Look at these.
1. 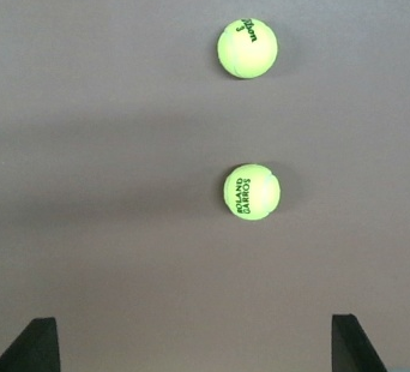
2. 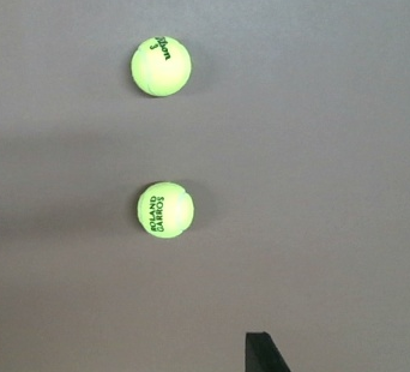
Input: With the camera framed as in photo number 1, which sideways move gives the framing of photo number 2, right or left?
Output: right
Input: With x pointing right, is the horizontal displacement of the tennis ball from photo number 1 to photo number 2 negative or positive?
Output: negative
